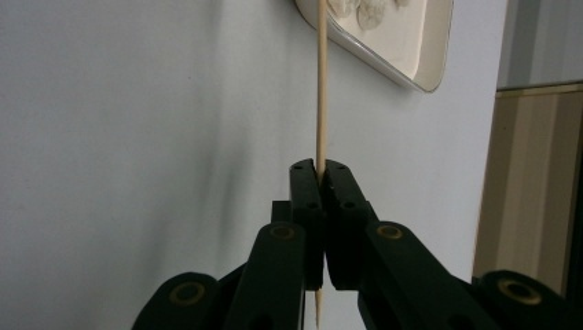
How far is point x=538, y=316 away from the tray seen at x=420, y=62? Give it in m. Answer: Roughly 0.209 meters
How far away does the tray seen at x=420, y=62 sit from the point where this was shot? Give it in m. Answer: Roughly 0.222 meters
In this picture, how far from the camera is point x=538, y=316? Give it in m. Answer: Roughly 0.049 meters
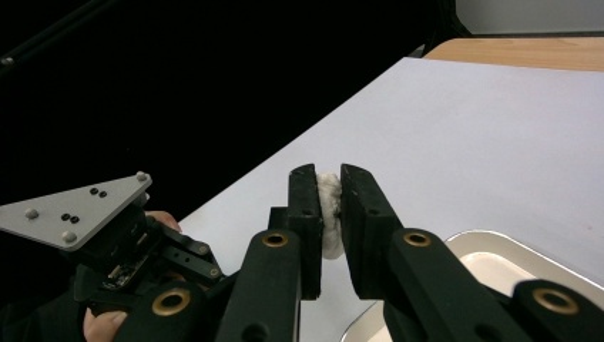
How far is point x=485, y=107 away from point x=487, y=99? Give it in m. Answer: Roughly 0.016 meters
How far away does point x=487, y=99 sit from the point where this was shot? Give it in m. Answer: Roughly 0.354 meters
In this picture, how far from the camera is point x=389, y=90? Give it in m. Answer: Roughly 0.481 meters
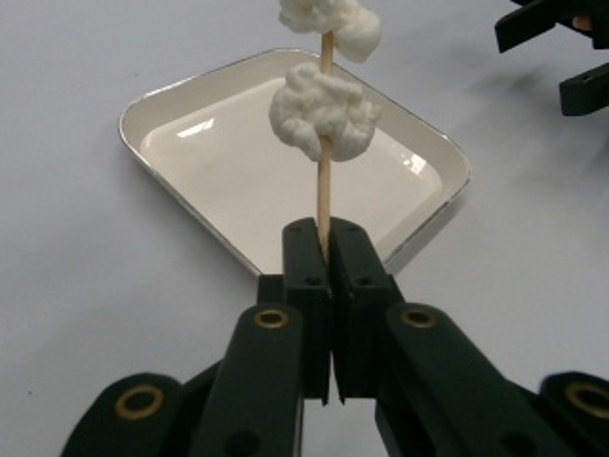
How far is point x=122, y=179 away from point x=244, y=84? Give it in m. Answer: Roughly 0.105 meters
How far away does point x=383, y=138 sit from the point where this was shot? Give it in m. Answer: Roughly 0.258 meters
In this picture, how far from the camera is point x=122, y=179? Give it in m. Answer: Roughly 0.197 meters
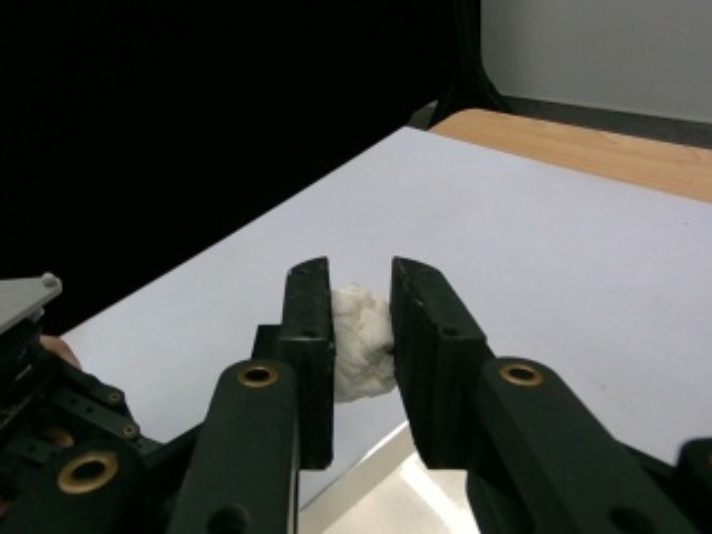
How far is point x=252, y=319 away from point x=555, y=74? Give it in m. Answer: Roughly 1.354 meters
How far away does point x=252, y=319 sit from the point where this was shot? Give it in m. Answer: Roughly 0.405 meters
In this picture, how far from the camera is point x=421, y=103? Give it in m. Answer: Roughly 1.375 meters
